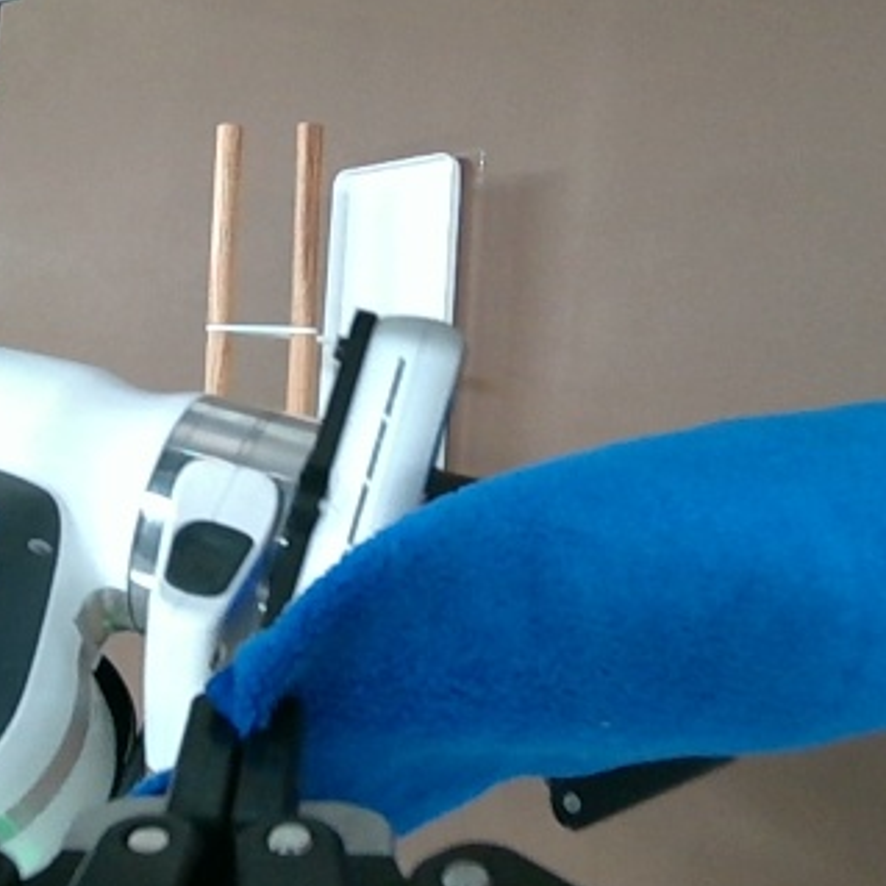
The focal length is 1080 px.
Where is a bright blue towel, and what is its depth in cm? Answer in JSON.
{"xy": [790, 581], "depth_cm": 19.4}
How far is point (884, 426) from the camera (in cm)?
23.5
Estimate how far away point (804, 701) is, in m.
0.196
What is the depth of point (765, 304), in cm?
53.5
